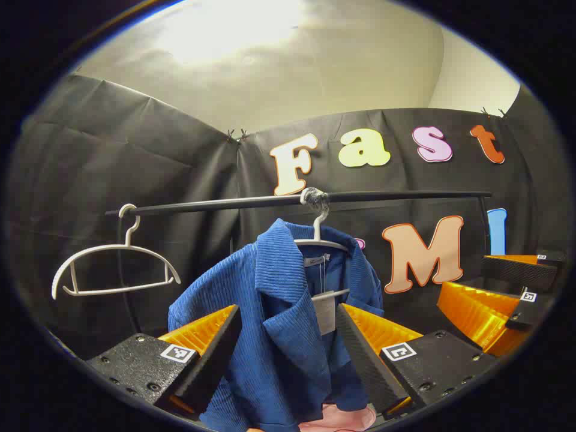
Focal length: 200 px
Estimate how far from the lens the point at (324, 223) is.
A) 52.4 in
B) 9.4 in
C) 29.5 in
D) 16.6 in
C
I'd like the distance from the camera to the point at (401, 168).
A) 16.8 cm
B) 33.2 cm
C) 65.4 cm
C
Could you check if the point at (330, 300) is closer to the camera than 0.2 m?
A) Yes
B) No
B
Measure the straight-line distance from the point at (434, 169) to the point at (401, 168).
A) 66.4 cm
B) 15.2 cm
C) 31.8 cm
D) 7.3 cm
B
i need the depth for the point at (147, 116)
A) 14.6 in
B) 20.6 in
B
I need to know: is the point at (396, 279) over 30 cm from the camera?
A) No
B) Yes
B
